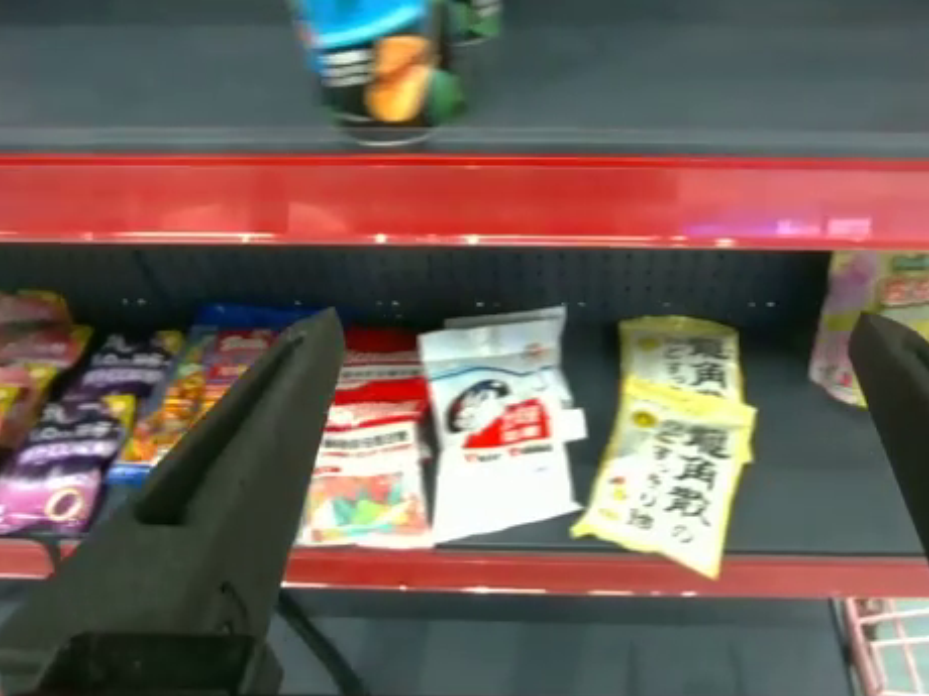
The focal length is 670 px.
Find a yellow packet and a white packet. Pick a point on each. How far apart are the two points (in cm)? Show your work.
Yellow packet: at (677, 467), depth ≈ 63.5 cm
White packet: at (505, 426), depth ≈ 64.8 cm
Difference across the image ≈ 16.8 cm
Depth difference = 64.8 - 63.5 = 1.3 cm
Straight-line distance = sqrt(difference across the image^2 + depth difference^2) = sqrt(16.8^2 + 1.3^2) = 16.9 cm
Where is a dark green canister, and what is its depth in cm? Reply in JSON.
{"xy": [384, 53], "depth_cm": 27.0}
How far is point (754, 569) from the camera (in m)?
0.607
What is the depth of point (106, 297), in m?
0.788
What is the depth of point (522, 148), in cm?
29.8
